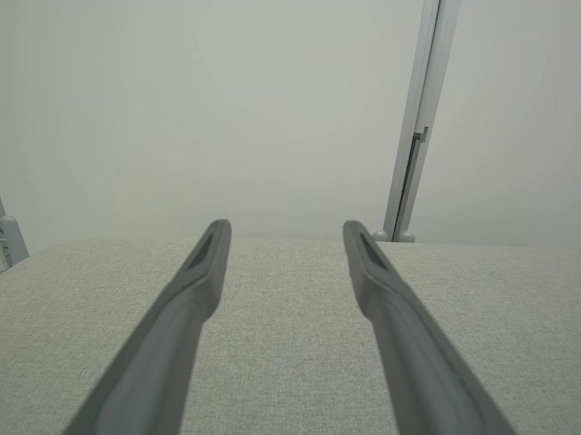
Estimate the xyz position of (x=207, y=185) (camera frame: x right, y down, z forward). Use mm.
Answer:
(-203, -79, 736)

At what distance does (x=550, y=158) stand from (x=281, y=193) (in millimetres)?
651

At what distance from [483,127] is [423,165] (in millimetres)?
152

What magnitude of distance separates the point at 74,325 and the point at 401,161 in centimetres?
67.0

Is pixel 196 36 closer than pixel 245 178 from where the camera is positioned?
Yes

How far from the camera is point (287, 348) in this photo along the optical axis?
264mm

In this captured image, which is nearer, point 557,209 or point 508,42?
point 508,42

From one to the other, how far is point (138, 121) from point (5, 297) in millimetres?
458

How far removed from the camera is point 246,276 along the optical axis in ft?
1.194

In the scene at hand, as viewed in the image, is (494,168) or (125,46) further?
(494,168)

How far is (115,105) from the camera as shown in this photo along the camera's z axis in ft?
2.151

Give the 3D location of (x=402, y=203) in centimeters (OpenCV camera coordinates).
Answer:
(28.4, -3.4, 75.9)

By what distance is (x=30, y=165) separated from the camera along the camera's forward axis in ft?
2.376

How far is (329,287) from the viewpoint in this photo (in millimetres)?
344

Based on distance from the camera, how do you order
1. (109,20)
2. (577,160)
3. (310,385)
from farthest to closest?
(577,160), (109,20), (310,385)

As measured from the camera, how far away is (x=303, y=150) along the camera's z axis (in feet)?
2.267

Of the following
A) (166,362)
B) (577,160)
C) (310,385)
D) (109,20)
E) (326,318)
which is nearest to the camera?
(166,362)

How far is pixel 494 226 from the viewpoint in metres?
0.771

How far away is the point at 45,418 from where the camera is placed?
0.683 feet

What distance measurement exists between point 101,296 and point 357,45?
0.617 m

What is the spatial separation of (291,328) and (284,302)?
0.128ft

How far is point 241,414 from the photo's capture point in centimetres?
21.4

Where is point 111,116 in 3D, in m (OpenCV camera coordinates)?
(-0.403, -0.228, 0.666)
